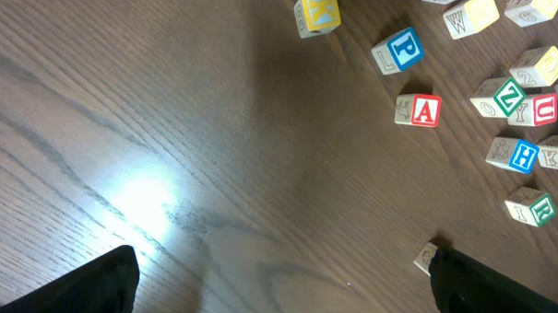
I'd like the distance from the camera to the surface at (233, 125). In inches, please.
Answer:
11.2 inches
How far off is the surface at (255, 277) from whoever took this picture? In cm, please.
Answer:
31.2 centimetres
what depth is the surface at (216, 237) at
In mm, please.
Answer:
298 millimetres
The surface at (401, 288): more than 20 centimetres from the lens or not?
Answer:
Yes
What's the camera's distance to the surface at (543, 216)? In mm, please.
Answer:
327 millimetres
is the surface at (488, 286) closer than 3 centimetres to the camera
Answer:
No
